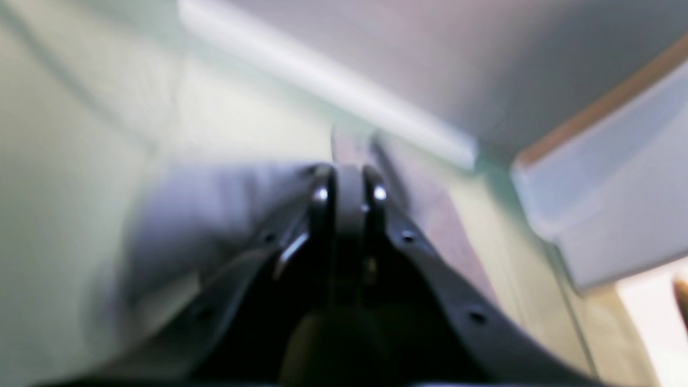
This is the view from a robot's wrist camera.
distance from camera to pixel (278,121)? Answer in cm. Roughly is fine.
Around 42 centimetres.
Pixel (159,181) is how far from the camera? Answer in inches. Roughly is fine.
Around 12 inches.
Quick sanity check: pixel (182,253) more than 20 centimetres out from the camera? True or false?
True.
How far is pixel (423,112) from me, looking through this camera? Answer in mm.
Around 597 millimetres.
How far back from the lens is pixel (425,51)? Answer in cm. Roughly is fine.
Around 51 centimetres.
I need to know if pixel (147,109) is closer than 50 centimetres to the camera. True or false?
True.
